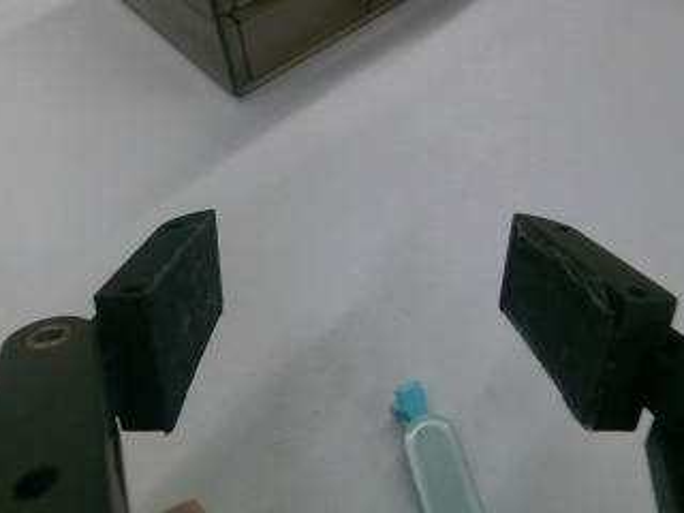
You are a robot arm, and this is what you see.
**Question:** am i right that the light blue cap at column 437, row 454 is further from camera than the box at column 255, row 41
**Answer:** No.

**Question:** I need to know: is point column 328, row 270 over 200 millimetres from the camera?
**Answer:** No.

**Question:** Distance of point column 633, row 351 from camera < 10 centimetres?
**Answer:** Yes.

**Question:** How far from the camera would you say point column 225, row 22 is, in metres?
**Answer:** 0.173 metres.

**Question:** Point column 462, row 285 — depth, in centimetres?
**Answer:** 15.9 centimetres.

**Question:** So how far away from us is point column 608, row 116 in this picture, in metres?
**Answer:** 0.200 metres.

